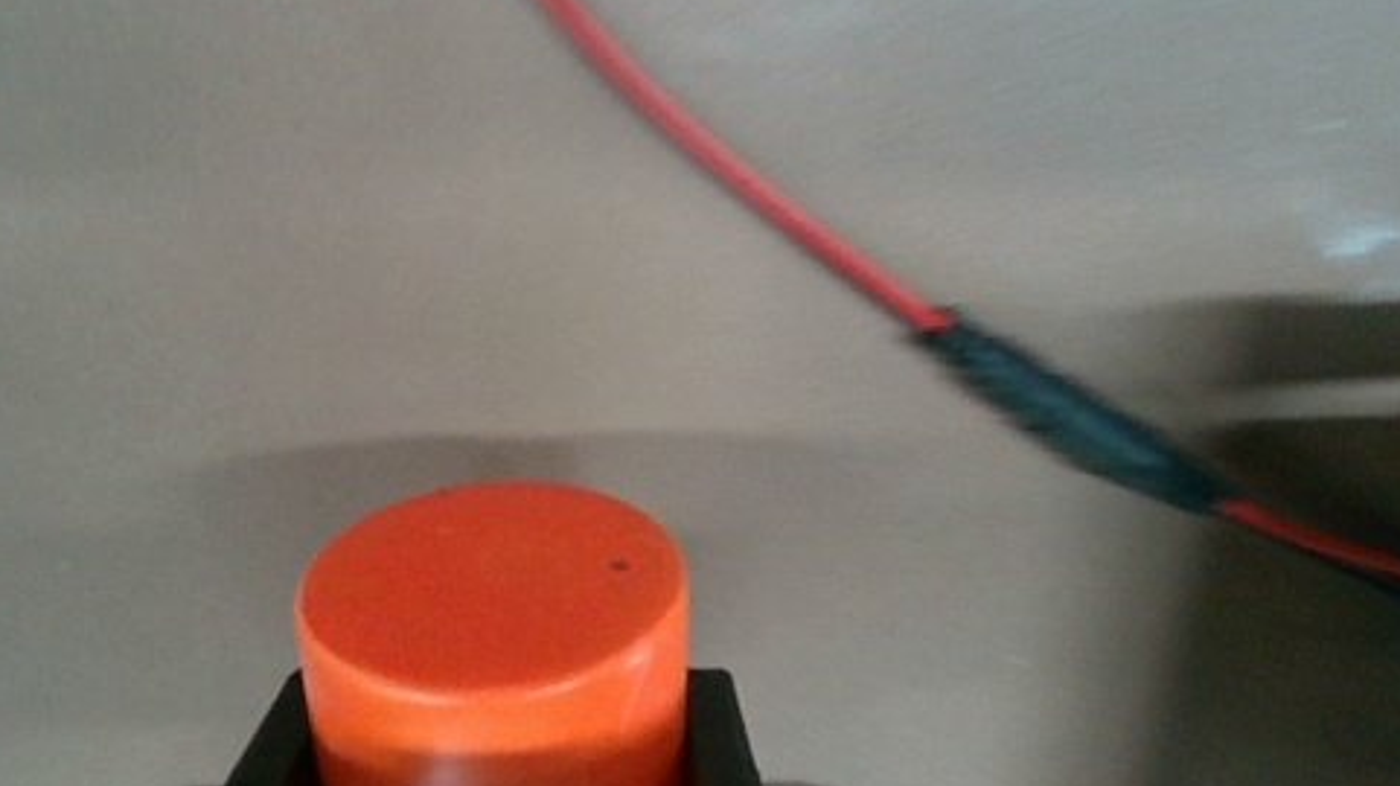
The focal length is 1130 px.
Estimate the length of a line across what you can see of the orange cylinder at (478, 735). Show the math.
Physical size ≈ 4.3 cm
Endpoints: (313, 737), (686, 733)
Size in the image = sqrt((686 - 313)^2 + (737 - 733)^2) = 373 px
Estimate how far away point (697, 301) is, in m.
0.170
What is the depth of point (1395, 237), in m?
0.177
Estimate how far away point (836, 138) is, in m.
0.164
